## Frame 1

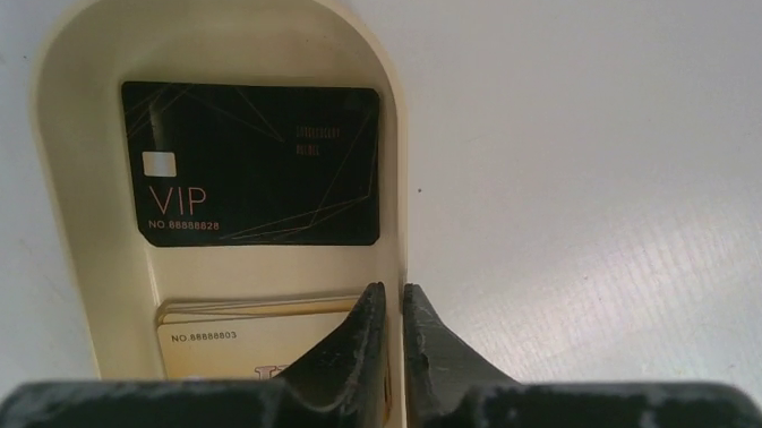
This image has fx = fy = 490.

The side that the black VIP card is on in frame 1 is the left.
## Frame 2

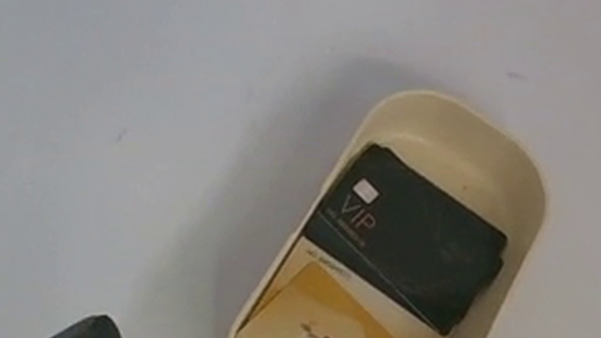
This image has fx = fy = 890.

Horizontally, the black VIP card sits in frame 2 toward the right.
